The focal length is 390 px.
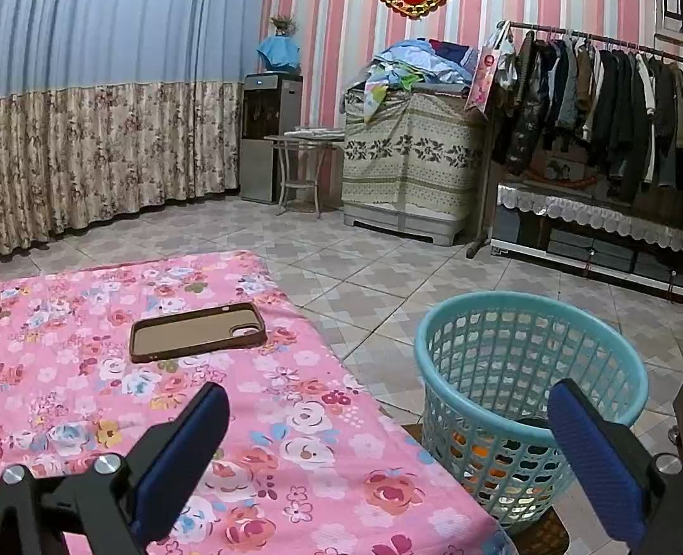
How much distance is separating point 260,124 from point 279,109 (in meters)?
0.209

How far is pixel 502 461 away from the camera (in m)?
0.273

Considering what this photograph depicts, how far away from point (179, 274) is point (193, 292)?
0.067 metres

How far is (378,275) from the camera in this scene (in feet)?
5.703

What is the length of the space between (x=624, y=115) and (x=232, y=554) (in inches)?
79.32

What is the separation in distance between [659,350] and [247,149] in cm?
297.2

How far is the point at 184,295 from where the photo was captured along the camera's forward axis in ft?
1.529

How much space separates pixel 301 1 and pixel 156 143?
1.587 meters

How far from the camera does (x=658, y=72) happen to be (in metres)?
1.209

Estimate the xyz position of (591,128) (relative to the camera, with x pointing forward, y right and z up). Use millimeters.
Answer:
(1465, 1166, 712)

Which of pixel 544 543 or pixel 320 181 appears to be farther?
pixel 320 181

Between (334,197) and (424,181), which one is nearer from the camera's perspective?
(424,181)

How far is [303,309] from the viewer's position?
4.682ft

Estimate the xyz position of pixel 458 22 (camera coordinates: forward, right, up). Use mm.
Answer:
(2050, 714, 1658)

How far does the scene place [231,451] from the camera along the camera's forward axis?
0.827 ft

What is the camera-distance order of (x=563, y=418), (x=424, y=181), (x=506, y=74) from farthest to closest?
(x=424, y=181), (x=506, y=74), (x=563, y=418)

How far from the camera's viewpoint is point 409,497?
0.221m

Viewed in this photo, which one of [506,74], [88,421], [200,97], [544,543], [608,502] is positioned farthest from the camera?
[200,97]

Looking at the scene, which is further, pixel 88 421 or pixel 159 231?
pixel 159 231

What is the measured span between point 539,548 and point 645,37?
2.582 meters

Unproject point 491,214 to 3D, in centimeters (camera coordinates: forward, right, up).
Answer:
(213.9, 87.0, 36.8)

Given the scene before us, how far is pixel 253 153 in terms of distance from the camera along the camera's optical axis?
113.48 inches

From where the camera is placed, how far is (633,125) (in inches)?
52.28
